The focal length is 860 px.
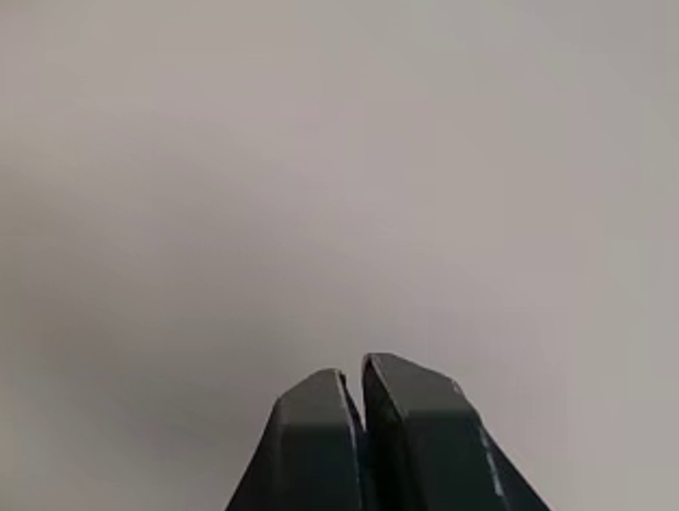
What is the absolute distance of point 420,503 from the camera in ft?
0.214

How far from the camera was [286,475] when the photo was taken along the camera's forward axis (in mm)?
68

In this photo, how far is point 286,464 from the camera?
0.227 feet

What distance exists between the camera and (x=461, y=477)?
6.8 centimetres

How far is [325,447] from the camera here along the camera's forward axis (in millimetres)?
71

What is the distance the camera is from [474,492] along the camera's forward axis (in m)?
0.066
